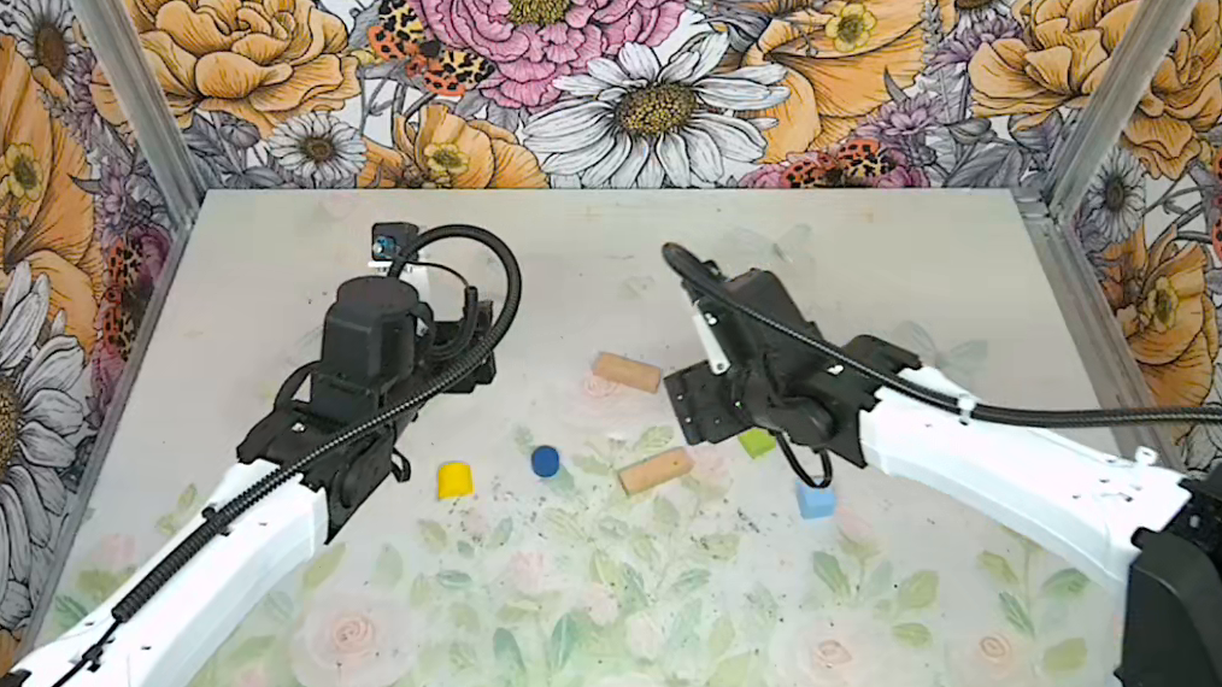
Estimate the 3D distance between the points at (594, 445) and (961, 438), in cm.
49.9
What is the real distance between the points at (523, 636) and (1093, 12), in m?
0.941
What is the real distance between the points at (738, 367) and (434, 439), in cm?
42.3
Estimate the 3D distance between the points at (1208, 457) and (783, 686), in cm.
55.4
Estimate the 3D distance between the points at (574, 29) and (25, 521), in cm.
77.7
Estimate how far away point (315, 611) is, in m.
0.876
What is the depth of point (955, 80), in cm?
114.6
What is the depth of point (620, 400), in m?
1.031
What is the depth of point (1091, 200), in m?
1.235
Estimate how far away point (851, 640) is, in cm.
86.5
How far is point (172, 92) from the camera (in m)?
1.129
